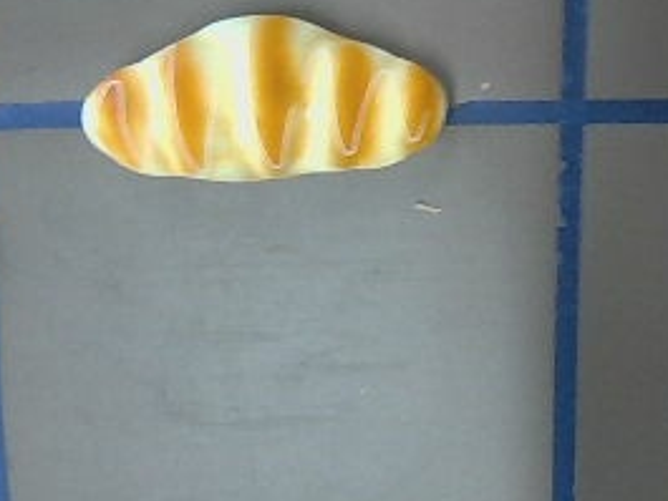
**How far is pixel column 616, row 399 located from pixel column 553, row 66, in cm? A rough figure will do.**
~14 centimeters.

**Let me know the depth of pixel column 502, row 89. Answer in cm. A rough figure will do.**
~45 centimeters.

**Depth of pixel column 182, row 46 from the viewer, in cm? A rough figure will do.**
~44 centimeters.

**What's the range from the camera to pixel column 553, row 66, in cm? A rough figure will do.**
~45 centimeters.

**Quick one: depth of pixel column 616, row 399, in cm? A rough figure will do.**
~46 centimeters.

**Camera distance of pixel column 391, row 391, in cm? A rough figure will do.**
~48 centimeters.

